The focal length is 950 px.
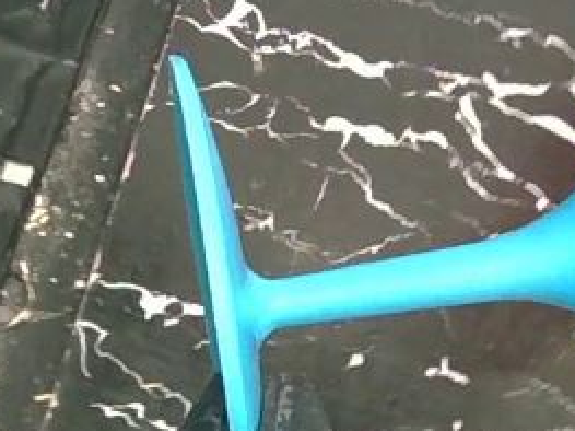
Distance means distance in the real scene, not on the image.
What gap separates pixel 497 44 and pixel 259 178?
0.138 m

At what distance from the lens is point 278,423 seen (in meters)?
0.116

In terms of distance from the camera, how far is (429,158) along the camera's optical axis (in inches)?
15.25

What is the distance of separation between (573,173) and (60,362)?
22.7 centimetres

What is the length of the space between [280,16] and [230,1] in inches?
0.85

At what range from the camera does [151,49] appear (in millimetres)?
380

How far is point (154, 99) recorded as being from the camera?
0.367 meters

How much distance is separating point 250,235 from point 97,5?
0.116 m

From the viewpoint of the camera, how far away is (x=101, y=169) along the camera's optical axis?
0.350 metres

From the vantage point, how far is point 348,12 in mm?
414

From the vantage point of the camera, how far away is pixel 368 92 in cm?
39.6

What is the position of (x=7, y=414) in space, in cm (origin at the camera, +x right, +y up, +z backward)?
(-8.9, -6.3, -29.9)

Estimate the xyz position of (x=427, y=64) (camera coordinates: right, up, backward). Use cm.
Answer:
(6.0, 6.4, -41.1)

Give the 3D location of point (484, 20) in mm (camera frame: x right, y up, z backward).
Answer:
(89, 87, -432)

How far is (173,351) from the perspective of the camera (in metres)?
0.321

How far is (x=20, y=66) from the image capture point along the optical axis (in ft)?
1.188
